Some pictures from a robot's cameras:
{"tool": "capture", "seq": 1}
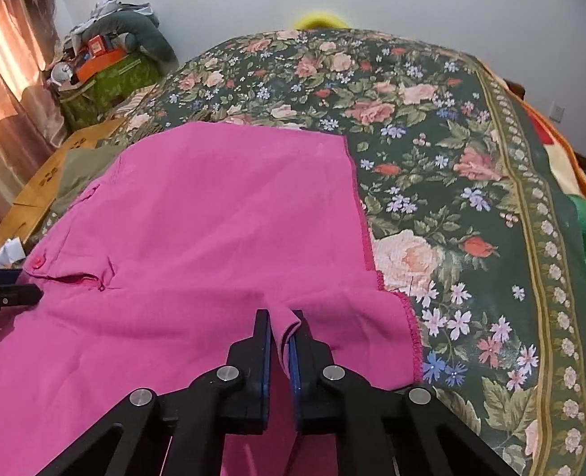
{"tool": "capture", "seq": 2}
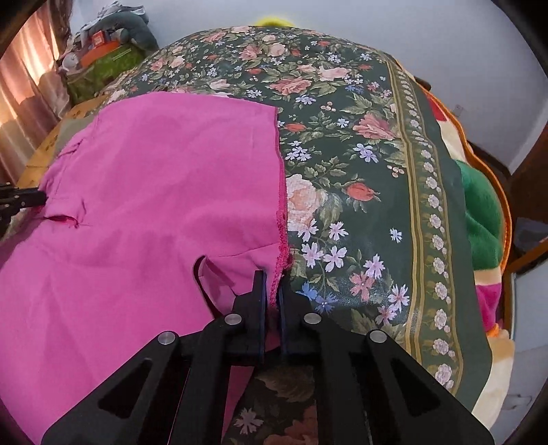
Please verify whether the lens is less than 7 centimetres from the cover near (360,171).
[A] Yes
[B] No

[B]

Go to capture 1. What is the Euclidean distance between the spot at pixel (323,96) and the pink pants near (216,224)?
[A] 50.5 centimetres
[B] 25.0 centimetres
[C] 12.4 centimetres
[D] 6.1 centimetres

[B]

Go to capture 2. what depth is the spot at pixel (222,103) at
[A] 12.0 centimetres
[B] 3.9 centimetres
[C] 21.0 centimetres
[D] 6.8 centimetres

[C]

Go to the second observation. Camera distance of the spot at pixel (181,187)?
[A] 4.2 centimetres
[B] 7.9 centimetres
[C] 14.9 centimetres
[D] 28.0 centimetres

[C]

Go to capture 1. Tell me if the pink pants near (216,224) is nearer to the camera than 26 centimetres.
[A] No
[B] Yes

[B]

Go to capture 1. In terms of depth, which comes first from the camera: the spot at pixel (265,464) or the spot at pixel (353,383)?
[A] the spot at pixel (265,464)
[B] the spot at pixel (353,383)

[B]

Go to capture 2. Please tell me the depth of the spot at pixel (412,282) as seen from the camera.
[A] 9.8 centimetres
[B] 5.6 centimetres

[A]

